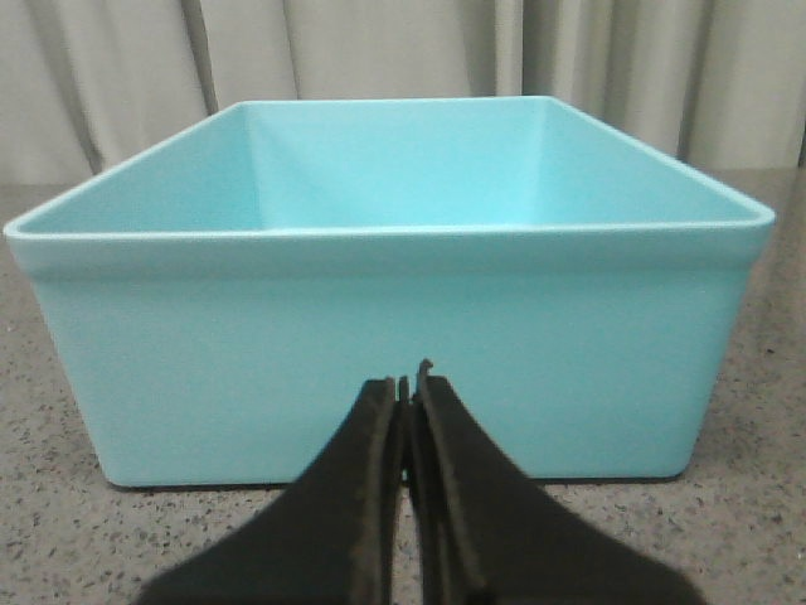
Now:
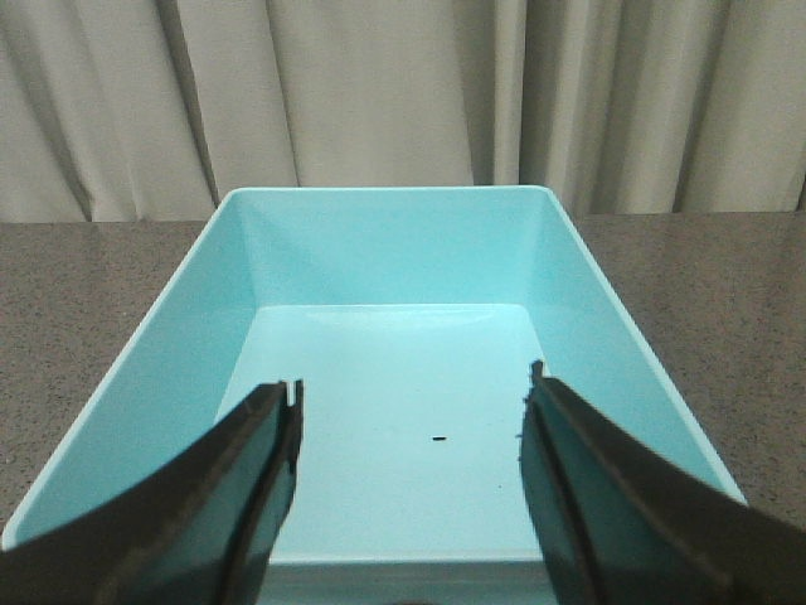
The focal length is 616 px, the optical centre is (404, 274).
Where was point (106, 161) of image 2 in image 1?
[118, 120]
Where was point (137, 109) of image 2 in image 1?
[150, 62]
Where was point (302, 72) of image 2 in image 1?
[309, 29]
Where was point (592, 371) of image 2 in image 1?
[599, 221]
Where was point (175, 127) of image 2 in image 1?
[186, 82]
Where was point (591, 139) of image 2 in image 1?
[592, 99]
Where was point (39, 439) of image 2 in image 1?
[40, 318]
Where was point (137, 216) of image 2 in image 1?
hidden
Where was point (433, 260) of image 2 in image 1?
[438, 176]
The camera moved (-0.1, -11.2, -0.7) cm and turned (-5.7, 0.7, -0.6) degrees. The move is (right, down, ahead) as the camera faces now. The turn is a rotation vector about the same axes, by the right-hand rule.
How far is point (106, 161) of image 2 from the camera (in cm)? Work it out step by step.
In image 1: (118, 120)
Lens distortion: small
Corrected for the turn = (118, 120) rotated by (5.7, -0.7, 0.6) degrees = (102, 49)
Parallax in y = 49 - 161 = -112 px
Pixels from centre = 49 - 274 = -225 px
Depth = (focal length × move down - pixels from centre × move ahead) / parallax = (616 × (-11.2) - (-225) × (-0.7)) / (-112) = (-6899.2 - 157.5) / (-112) = -7056.7 / (-112) = 63.0 cm
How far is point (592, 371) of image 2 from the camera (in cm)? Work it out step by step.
In image 1: (599, 221)
Lens distortion: small
Corrected for the turn = (599, 221) rotated by (5.7, -0.7, 0.6) degrees = (594, 161)
Parallax in y = 161 - 371 = -210 px
Pixels from centre = 161 - 274 = -113 px
Depth = (focal length × move down - pixels from centre × move ahead) / parallax = (616 × (-11.2) - (-113) × (-0.7)) / (-210) = (-6899.2 - 79.1) / (-210) = -6978.3 / (-210) = 33.2 cm
